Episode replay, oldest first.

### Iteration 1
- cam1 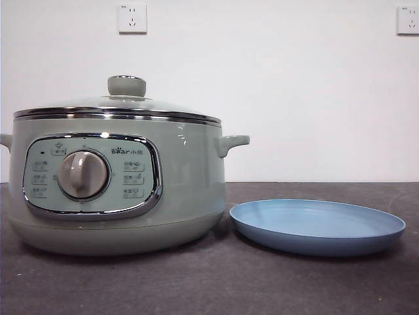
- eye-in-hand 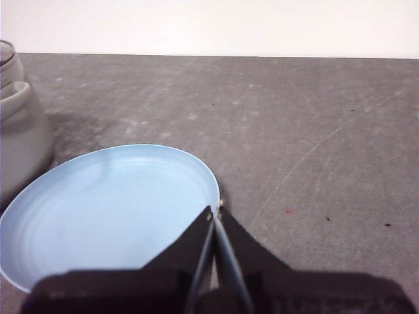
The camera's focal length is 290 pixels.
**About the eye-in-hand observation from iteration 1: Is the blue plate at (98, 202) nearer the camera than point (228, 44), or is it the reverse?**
The blue plate at (98, 202)


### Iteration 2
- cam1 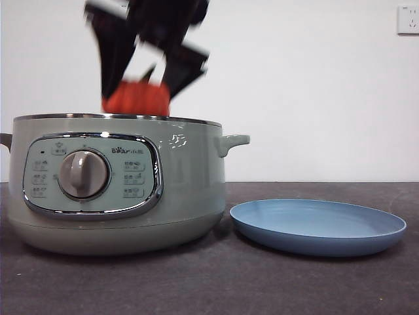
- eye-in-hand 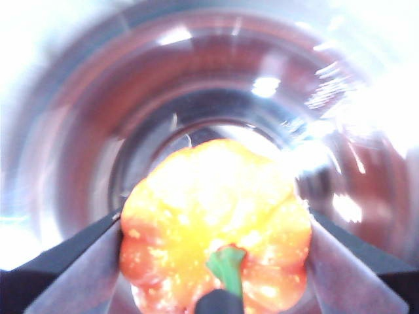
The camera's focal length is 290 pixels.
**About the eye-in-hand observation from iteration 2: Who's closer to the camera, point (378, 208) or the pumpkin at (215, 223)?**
The pumpkin at (215, 223)

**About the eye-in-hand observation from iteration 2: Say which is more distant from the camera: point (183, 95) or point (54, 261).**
Point (183, 95)

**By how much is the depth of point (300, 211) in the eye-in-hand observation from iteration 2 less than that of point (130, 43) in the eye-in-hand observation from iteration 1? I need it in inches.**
27.1 inches

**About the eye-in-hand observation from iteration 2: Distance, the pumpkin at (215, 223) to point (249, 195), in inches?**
0.6 inches

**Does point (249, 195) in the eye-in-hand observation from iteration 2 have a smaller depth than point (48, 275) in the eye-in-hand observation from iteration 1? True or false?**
True

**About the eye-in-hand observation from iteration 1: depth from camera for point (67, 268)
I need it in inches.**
9.9 inches

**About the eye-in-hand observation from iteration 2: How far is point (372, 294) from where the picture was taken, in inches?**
3.1 inches

